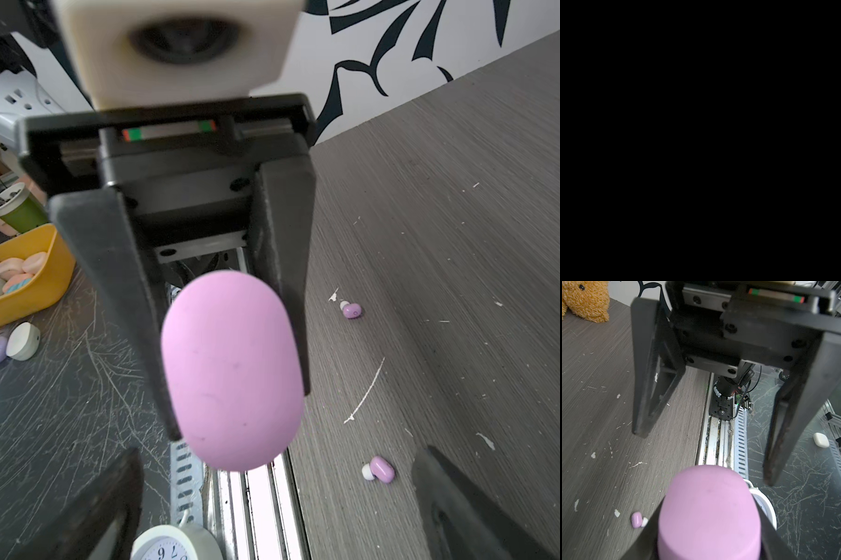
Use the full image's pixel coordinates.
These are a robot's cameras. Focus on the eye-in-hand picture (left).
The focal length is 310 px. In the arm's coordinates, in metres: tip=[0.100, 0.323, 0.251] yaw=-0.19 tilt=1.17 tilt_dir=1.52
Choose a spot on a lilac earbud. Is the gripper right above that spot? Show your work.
Lilac earbud: at (381, 470)
Going straight down, the gripper lands at: (279, 462)
Offset right in the image: about 0.018 m
Offset up in the image: about 0.034 m (measured in the arm's xy plane; from this camera angle, the point appears below the landing spot)
Image right, in the arm's axes = (cos(yaw), sin(yaw)) = (cos(-0.19), sin(-0.19)) = (0.982, -0.189)
Image up, in the arm's axes = (-sin(yaw), cos(yaw)) = (0.189, 0.982)
Move = offset right * image right + offset up * image up = 0.018 * (0.982, -0.189) + 0.034 * (0.189, 0.982) = (0.024, 0.030) m
Goal = tip + move = (0.100, 0.323) + (0.024, 0.030) = (0.124, 0.353) m
Distance to move = sqrt(0.024^2 + 0.030^2) = 0.038 m
Lined up (within 0.02 m)? 0.038 >= 0.02, so no
